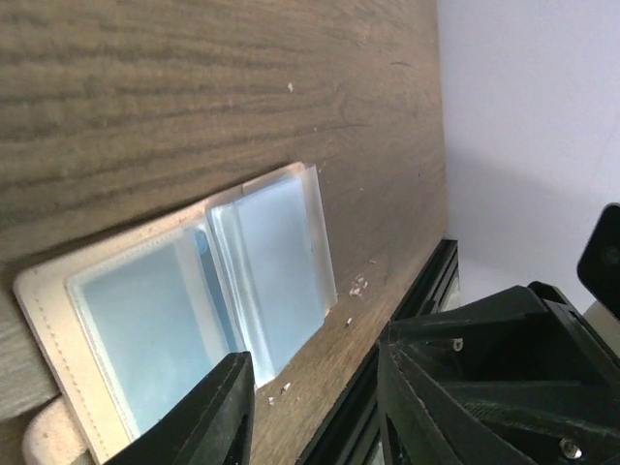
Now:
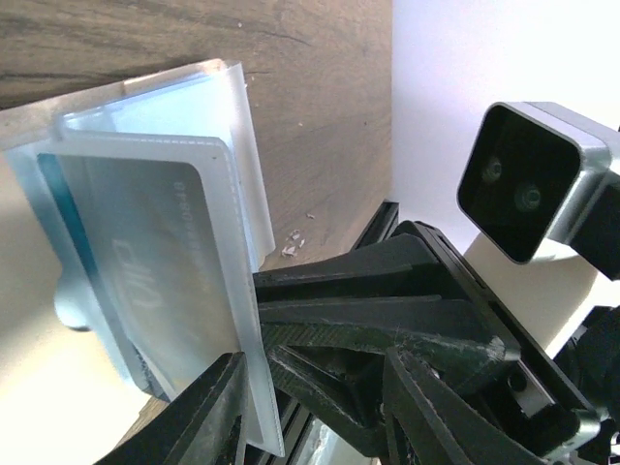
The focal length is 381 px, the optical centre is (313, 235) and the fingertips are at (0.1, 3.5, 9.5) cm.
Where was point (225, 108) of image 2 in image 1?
[304, 197]
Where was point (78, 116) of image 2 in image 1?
[219, 209]
